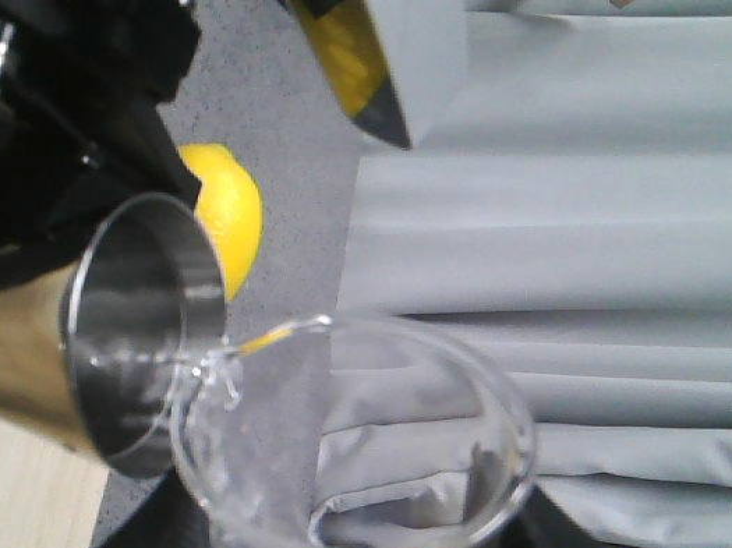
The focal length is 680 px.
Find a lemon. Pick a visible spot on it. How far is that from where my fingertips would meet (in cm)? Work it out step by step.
Where the fingertips would meet: at (354, 505), depth ≈ 11.7 cm
Lemon: at (229, 201), depth ≈ 30.4 cm
Ahead = object depth − fingertip depth = 30.4 − 11.7 = 18.7 cm
Right of the fingertips ≈ -5.5 cm
Down from the fingertips ≈ -8.4 cm
Distance = √(ahead² + right² + down²) = √(18.7² + (-5.5)² + (-8.4)²) = 21.2 cm
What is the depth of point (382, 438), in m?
0.120
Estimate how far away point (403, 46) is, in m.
0.119
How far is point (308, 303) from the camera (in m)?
0.615
